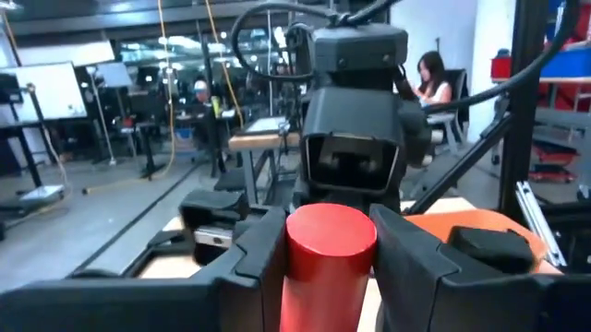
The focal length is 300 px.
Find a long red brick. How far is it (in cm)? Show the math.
Location: (330, 234)
Edges: (288, 266), (369, 271)
Size in pixels = sqrt((369 - 288)**2 + (271 - 266)**2) = 81 px
True size ~ 2.5 cm
Distance from the camera = focal length * true size / size in pixels = 300 * 2.5 / 81 = 9.3 cm
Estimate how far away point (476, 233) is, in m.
0.150
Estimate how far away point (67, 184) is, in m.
4.409
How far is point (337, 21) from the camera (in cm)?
21.1
